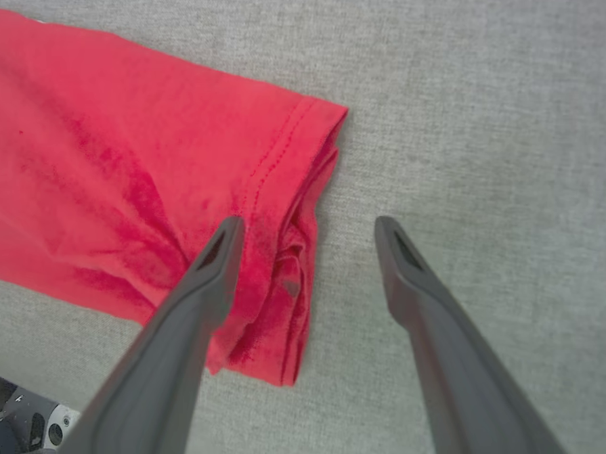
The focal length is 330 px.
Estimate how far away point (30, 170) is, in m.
0.15
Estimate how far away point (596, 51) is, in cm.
11.8
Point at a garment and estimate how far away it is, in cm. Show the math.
Pixel: (74, 150)
Edge pixels: (51, 296), (131, 42)
Span in the image = √((131 − 51)² + (296 − 42)²) = 266 px
Physical span ≈ 13.0 cm
Depth = focal length × physical span ÷ span in the image = 330 × 13.0 ÷ 266 = 16.1 cm
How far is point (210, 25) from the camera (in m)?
0.15
